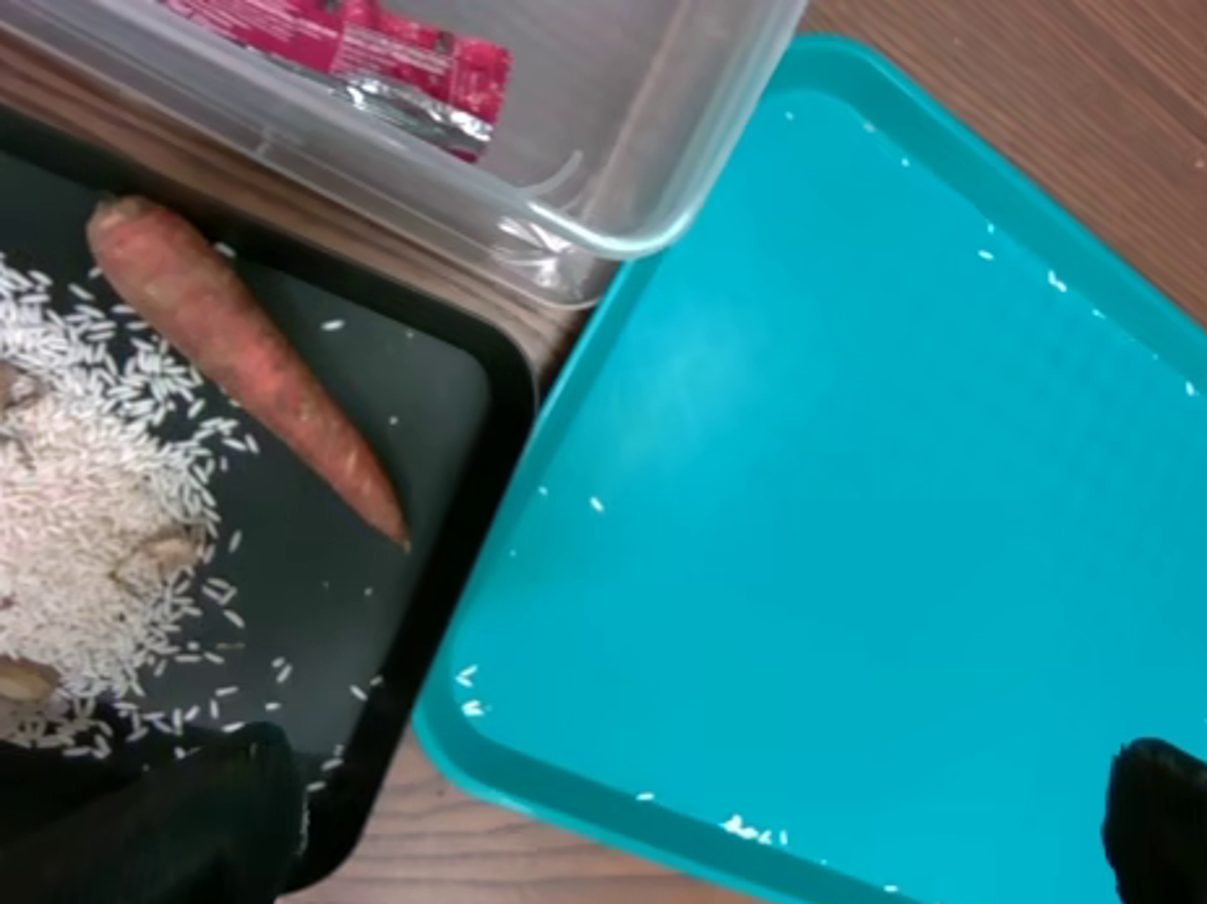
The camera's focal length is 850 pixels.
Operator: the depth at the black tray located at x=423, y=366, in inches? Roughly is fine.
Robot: 11
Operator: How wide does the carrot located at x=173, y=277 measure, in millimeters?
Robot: 22
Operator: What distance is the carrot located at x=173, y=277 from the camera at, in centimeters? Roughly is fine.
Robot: 23
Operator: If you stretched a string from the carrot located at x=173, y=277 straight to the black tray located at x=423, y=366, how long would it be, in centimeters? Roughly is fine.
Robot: 7
